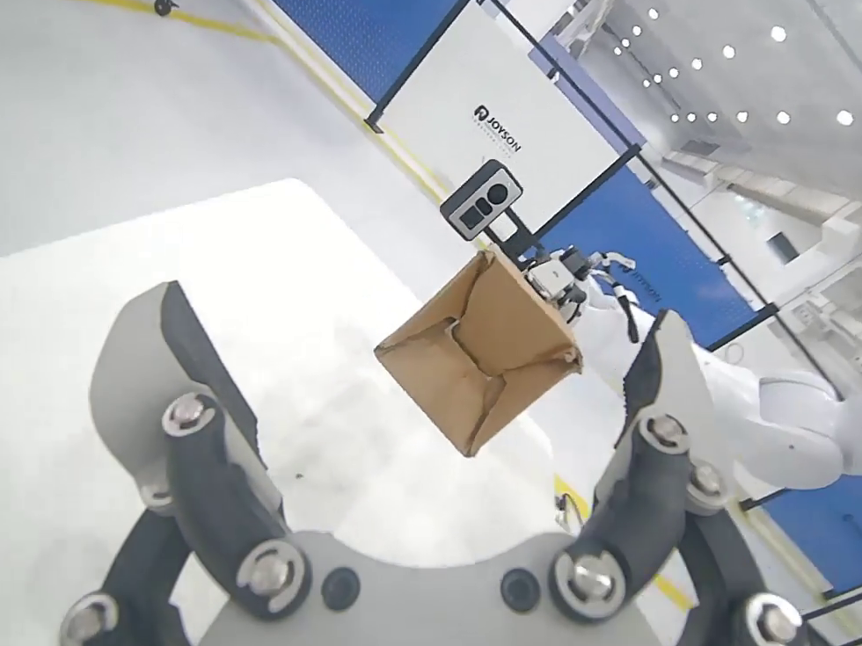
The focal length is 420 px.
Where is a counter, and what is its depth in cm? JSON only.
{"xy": [31, 351], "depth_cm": 25.3}
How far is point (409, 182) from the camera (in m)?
2.785
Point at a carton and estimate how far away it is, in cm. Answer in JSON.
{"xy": [478, 358], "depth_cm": 23.7}
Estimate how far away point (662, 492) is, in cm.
6.9
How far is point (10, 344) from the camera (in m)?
0.246
